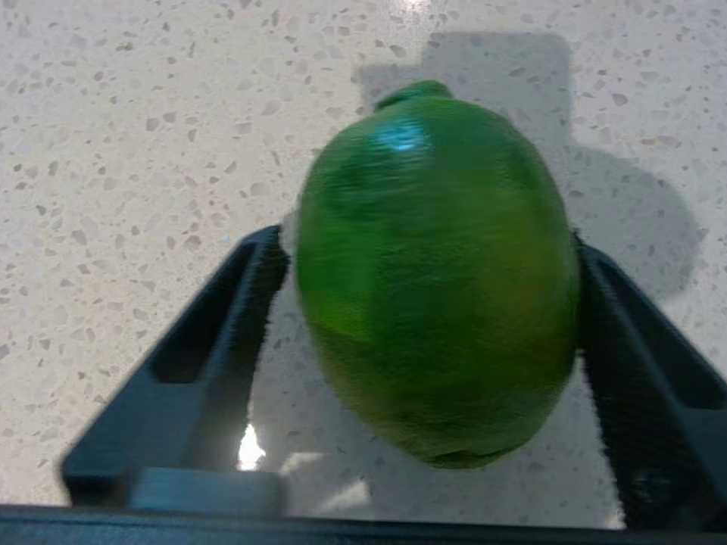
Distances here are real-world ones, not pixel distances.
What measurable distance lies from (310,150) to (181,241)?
0.05m

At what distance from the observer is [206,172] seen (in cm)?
14.3

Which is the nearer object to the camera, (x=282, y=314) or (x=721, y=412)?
(x=721, y=412)

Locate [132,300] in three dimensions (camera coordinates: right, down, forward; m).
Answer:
(-0.065, 0.008, 0.139)

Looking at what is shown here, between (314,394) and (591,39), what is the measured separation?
0.450ft

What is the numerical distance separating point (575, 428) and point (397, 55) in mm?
122

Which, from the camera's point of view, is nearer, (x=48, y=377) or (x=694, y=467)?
(x=694, y=467)

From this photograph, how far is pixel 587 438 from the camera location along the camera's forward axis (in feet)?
0.45

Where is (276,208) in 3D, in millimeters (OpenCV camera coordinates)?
(-25, -18, 143)

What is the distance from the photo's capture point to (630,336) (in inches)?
3.38

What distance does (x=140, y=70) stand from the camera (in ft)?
0.47

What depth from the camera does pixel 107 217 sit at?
0.461 ft

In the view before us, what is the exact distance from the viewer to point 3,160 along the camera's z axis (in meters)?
0.14

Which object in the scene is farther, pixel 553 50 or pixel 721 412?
pixel 553 50

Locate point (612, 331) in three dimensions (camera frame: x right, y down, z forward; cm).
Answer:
(4.8, 1.1, 9.2)

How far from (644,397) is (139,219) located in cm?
13.1

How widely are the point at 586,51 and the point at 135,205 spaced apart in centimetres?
14.4

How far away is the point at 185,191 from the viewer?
14.2 centimetres

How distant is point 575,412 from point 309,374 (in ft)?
0.25

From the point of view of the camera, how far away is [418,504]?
135mm

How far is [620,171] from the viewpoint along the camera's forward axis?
0.15 meters
